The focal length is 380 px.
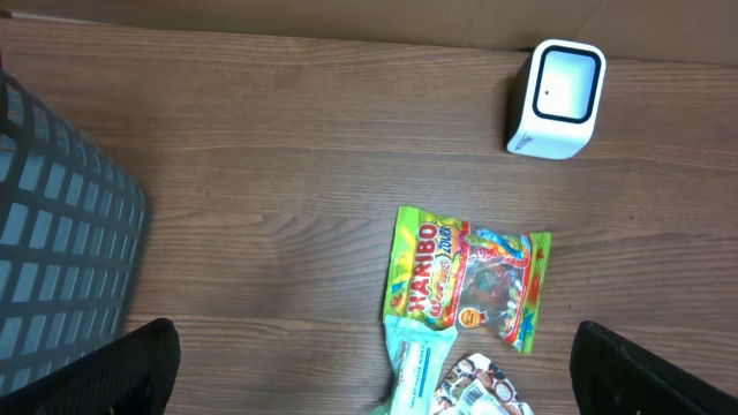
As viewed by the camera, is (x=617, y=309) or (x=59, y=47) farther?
(x=59, y=47)

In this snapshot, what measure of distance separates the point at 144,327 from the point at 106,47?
1.872 feet

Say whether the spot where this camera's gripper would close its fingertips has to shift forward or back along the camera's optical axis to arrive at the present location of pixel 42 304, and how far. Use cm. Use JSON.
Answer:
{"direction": "forward", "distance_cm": 17.0}

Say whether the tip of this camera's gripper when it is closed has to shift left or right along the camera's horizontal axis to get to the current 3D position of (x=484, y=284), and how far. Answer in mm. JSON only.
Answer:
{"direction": "right", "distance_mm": 130}

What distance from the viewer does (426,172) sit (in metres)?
0.486

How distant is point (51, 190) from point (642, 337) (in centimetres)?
61.6

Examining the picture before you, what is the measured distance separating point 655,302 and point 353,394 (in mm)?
390

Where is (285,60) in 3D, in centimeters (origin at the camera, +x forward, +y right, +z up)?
(51.1, -11.8, 20.3)

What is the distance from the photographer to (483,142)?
500mm

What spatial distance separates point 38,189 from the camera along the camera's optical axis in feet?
0.826

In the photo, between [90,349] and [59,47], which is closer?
[90,349]

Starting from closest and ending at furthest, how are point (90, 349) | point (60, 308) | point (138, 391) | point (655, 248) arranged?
point (138, 391) < point (60, 308) < point (90, 349) < point (655, 248)

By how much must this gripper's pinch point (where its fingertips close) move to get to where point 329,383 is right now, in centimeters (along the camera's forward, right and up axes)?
(32.8, -4.7, -16.4)

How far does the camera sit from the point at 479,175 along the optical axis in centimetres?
48.9

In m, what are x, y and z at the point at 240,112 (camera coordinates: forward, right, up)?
(0.490, -0.172, 0.126)

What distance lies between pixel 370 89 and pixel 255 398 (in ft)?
1.332

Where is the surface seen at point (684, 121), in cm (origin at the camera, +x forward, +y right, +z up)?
(52.5, 44.3, 12.3)

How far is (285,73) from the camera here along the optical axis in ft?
1.662

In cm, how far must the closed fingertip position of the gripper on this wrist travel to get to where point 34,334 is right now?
29.5

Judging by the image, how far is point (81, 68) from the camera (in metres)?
0.492

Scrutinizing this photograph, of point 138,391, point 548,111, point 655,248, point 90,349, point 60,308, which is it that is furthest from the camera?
point 655,248

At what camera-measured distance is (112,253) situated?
356mm

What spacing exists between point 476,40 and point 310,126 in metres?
0.261

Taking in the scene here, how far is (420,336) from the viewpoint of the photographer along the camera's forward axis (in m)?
0.410

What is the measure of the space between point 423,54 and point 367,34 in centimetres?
8.4

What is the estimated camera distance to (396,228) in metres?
0.462

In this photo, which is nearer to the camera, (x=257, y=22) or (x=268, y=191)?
(x=268, y=191)
